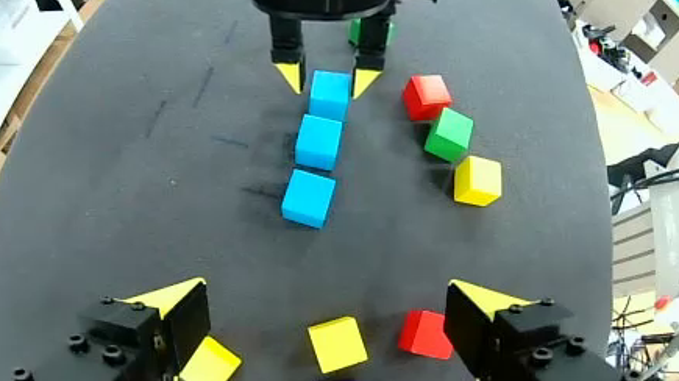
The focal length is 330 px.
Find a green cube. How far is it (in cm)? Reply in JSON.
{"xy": [447, 142], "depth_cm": 25.6}
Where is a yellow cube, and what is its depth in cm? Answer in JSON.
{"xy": [336, 341], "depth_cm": 18.6}
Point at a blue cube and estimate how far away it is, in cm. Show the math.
Pixel: (308, 192)
Opposite edges: (301, 222), (314, 175)
Apparent span = sqrt((314 - 301)**2 + (222 - 175)**2) = 49 px
Actual span ~ 3.4 cm
Distance = focal length * actual span / apparent span = 330 * 3.4 / 49 = 22.9 cm
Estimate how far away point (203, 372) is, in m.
0.168
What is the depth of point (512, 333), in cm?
6.1
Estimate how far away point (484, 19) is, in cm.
36.9
